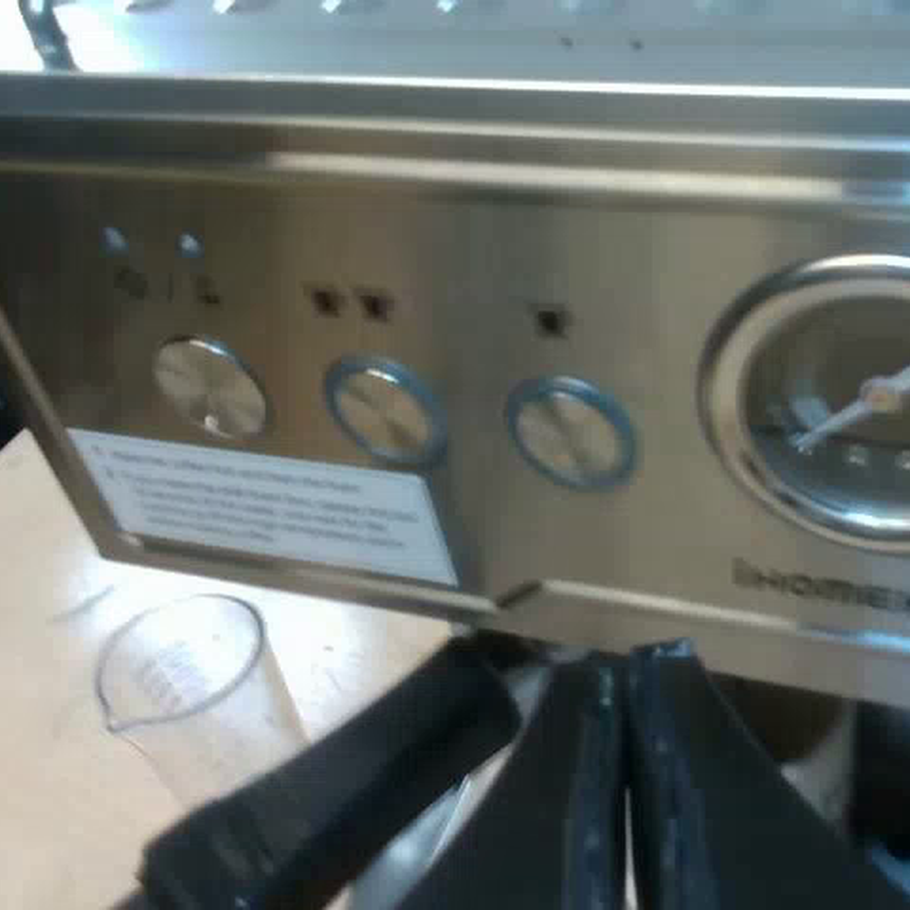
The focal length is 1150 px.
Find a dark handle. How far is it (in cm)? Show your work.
Location: (334, 787)
Edges: (301, 752), (372, 860)
Size in pixels = sqrt((372 - 301)^2 + (860 - 752)^2) = 129 px
Actual size: about 2.5 cm
Depth = focal length * actual size / size in pixels = 1150 * 2.5 / 129 = 22.3 cm
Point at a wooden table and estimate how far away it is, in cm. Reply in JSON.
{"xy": [50, 569], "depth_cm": 56.9}
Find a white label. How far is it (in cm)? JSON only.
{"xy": [268, 503], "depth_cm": 20.5}
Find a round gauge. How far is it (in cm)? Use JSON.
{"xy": [884, 408], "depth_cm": 15.5}
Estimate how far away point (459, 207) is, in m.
0.154
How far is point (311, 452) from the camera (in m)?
0.193
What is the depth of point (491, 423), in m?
0.177
